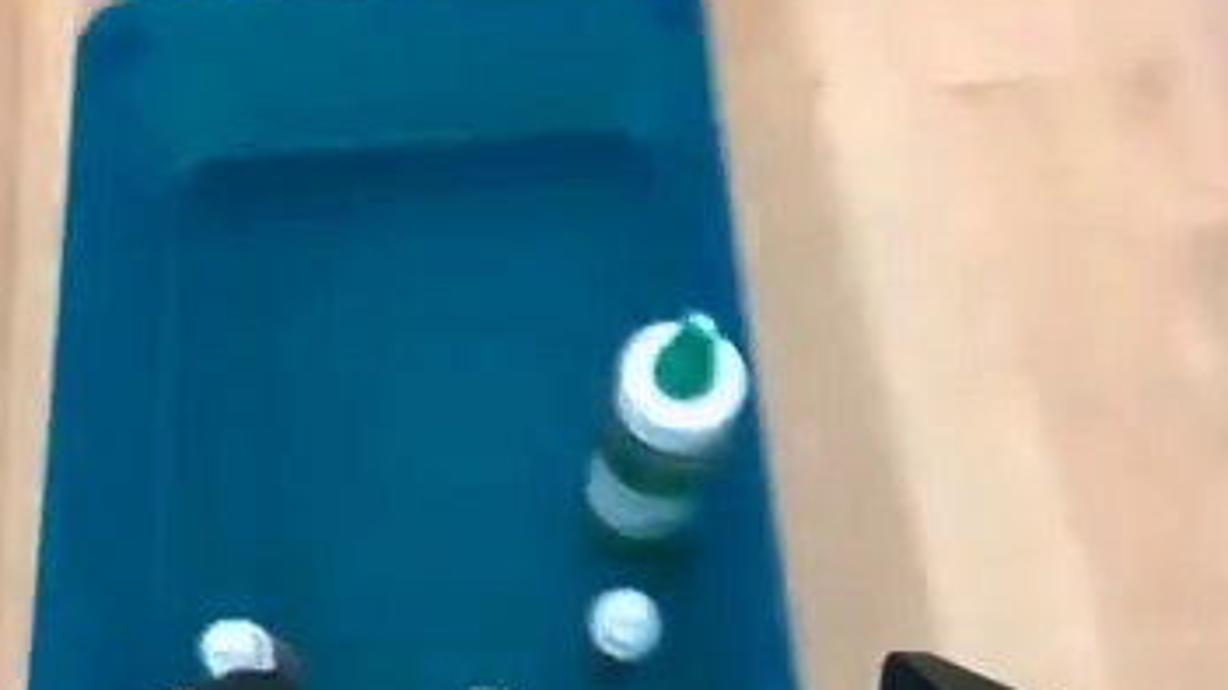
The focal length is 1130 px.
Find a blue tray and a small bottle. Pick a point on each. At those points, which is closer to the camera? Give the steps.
Blue tray: pixel (397, 187), depth ≈ 38.6 cm
Small bottle: pixel (683, 380), depth ≈ 25.1 cm
Compare the depths: 25.1 < 38.6
Closer: small bottle
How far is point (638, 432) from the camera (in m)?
0.260
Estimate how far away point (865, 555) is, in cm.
33.7
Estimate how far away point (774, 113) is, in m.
0.387
